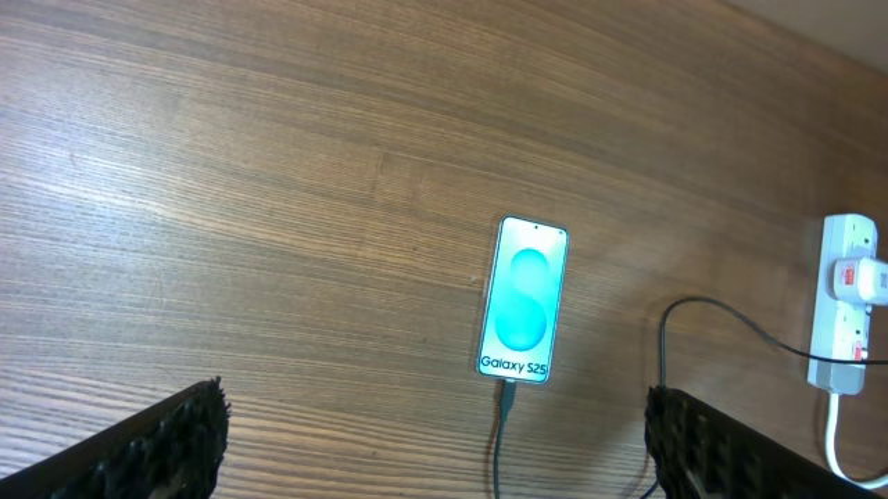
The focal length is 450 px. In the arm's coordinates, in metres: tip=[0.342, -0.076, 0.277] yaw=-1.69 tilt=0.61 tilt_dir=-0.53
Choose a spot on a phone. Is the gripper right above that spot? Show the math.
Phone: at (525, 282)
Spot straight below the gripper: (347, 324)
Error right in the image ≈ 0.160 m
Error up in the image ≈ 0.038 m
Image right, in the arm's axes = (cos(yaw), sin(yaw)) = (cos(-1.69), sin(-1.69)) = (-0.119, -0.993)
Image up, in the arm's axes = (-sin(yaw), cos(yaw)) = (0.993, -0.119)
Move = error right · image right + error up · image up = 0.160 · (-0.119, -0.993) + 0.038 · (0.993, -0.119) = (0.019, -0.163) m
Goal = tip + move = (0.342, -0.076) + (0.019, -0.163) = (0.361, -0.239) m
Distance to move = √(0.019² + (-0.163)²) = 0.164 m
Lined up (within 0.02 m)? 0.164 ≥ 0.02, so no
